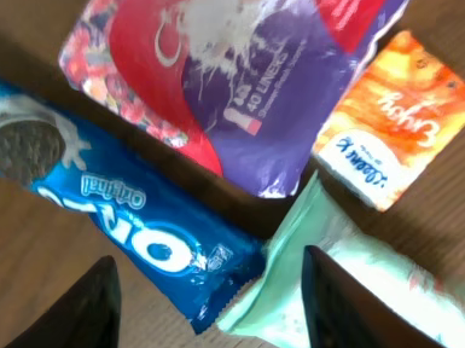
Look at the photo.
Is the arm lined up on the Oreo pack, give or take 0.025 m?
No
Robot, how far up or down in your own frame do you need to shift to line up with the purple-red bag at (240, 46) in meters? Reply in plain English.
0.039 m up in the tool frame.
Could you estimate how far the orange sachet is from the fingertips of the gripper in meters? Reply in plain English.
roughly 0.139 m
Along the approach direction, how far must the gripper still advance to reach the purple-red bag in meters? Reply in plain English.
It's 0.096 m.
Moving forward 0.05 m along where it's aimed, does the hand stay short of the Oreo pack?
Yes
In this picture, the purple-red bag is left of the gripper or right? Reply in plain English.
Right, I think.
